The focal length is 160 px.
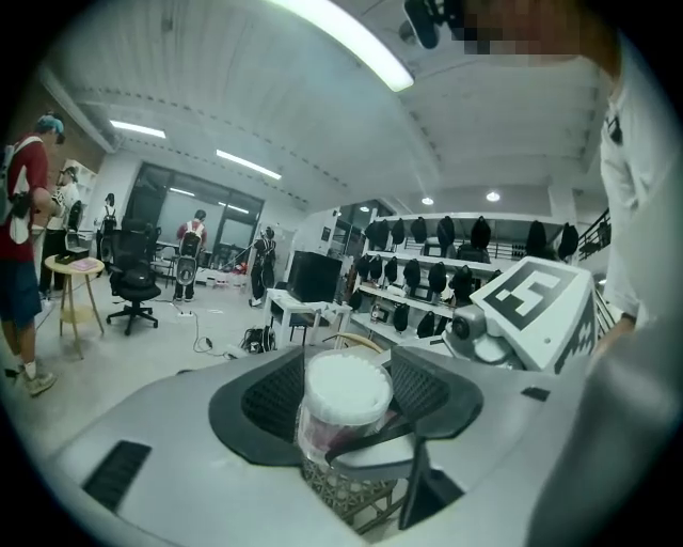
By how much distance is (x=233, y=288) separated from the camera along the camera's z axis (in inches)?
133.55

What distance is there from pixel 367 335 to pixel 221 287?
3.428 metres

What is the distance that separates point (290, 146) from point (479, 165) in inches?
106.90

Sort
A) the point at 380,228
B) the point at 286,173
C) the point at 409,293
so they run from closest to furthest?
1. the point at 409,293
2. the point at 380,228
3. the point at 286,173

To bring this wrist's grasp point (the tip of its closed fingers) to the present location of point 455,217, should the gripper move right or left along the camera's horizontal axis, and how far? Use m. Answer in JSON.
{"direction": "right", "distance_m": 0.958}

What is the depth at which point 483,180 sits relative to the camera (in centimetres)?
163.1

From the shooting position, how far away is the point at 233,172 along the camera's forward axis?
10.322ft

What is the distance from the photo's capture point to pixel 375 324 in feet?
5.519

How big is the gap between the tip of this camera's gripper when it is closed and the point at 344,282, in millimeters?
5570

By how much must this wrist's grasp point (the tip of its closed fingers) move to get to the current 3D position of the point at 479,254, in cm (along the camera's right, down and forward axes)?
(118.6, -19.5, 107.3)

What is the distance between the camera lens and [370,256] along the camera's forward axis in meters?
1.831

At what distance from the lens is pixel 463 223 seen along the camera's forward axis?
49.32 inches

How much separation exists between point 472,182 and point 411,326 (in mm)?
2188

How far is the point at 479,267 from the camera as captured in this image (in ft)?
3.302

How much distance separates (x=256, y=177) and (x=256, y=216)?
102.5 cm

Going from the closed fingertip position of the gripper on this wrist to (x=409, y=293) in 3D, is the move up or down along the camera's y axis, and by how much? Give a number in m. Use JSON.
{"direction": "down", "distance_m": 0.171}

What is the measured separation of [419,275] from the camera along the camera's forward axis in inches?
52.59

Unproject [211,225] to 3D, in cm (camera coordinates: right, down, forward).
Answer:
(-330.3, -111.6, 326.8)

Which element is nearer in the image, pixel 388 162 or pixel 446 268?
pixel 446 268

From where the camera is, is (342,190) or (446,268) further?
(342,190)

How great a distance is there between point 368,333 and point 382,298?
0.865 metres

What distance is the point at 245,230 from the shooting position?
383.7 cm

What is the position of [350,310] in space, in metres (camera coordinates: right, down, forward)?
(0.066, 0.453, 1.811)

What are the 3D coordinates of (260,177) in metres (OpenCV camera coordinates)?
(-2.041, -2.264, 3.352)

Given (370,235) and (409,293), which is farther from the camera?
(370,235)

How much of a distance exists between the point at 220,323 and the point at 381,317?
7.038 ft

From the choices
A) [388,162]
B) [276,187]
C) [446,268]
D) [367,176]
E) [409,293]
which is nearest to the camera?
[446,268]
